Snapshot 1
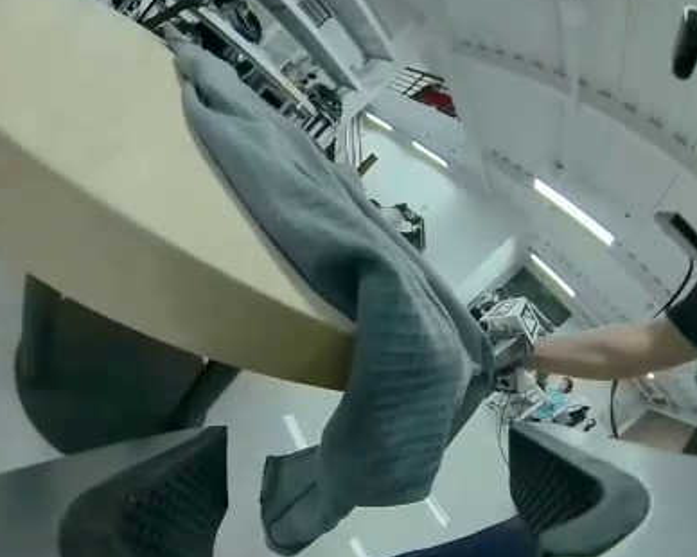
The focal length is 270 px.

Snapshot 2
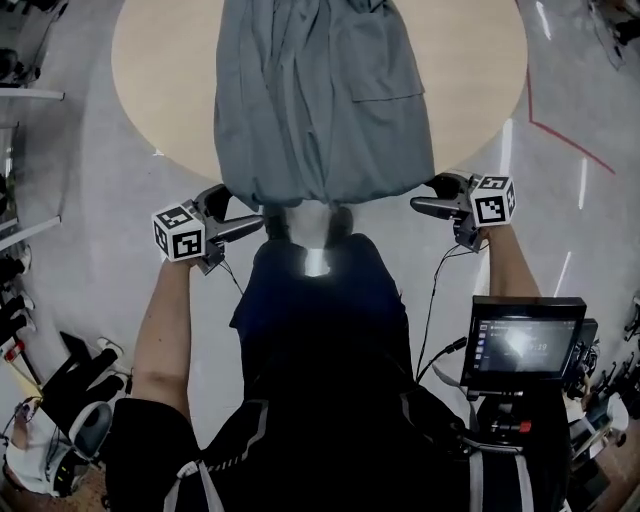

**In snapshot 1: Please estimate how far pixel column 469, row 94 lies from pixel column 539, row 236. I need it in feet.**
10.8

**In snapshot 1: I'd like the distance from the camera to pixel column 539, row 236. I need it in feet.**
15.7

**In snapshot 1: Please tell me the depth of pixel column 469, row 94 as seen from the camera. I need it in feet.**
10.1

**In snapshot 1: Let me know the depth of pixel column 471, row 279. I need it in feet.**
16.6

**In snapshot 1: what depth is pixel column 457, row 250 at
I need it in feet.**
16.7

